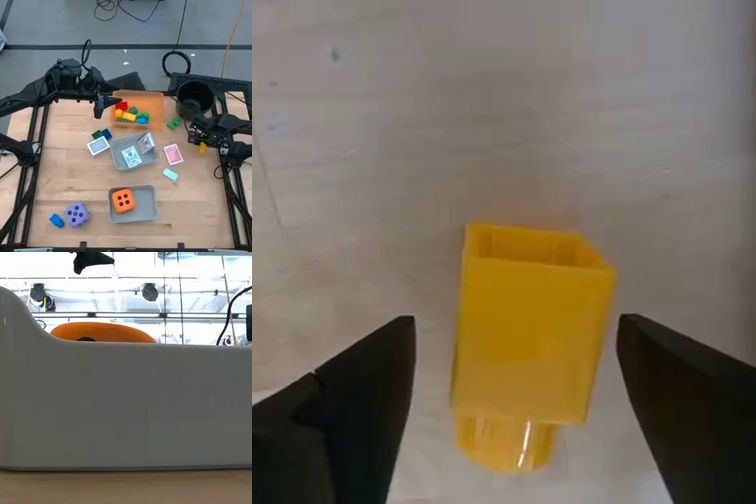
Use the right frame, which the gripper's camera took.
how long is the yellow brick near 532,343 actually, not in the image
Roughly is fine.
about 0.06 m
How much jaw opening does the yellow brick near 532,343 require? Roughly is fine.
about 0.03 m
